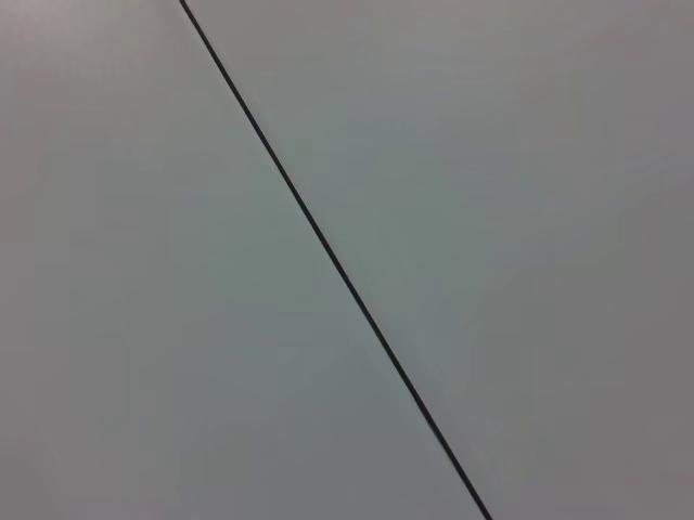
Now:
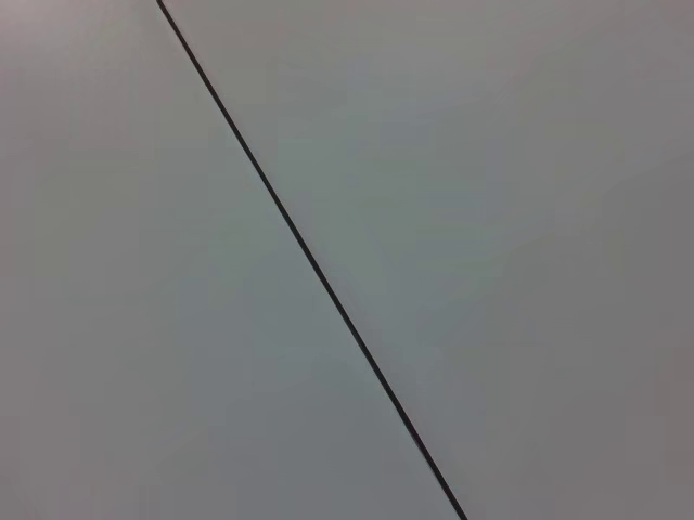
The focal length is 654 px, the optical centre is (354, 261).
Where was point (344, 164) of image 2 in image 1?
[362, 156]
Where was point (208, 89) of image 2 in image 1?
[225, 80]
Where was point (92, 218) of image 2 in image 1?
[110, 209]
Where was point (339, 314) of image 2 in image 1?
[358, 307]
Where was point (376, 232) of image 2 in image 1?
[395, 225]
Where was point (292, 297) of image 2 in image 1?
[310, 290]
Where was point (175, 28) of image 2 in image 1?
[191, 18]
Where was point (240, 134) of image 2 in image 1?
[257, 126]
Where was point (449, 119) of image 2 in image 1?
[469, 111]
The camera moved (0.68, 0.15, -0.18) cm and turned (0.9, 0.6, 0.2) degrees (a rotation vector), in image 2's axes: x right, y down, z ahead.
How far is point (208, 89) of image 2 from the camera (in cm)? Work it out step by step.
In image 1: (225, 80)
Lens distortion: small
Corrected for the turn = (225, 80) rotated by (-0.9, -0.6, -0.2) degrees = (218, 91)
Parallax in x = 218 − 208 = 10 px
Pixels from centre = 218 − 354 = -136 px
Depth = (focal length × move right − pixels from centre × move ahead) ÷ parallax = (654 × 0.68 − (-136) × (-0.18)) ÷ 10 = (444.72 − 24.48) ÷ 10 = 420.24 ÷ 10 = 42.0 cm
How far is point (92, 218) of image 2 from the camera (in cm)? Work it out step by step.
In image 1: (110, 209)
Lens distortion: small
Corrected for the turn = (110, 209) rotated by (-0.9, -0.6, -0.2) degrees = (102, 220)
Parallax in x = 102 − 92 = 10 px
Pixels from centre = 102 − 354 = -252 px
Depth = (focal length × move right − pixels from centre × move ahead) ÷ parallax = (654 × 0.68 − (-252) × (-0.18)) ÷ 10 = (444.72 − 45.36) ÷ 10 = 399.36 ÷ 10 = 39.9 cm
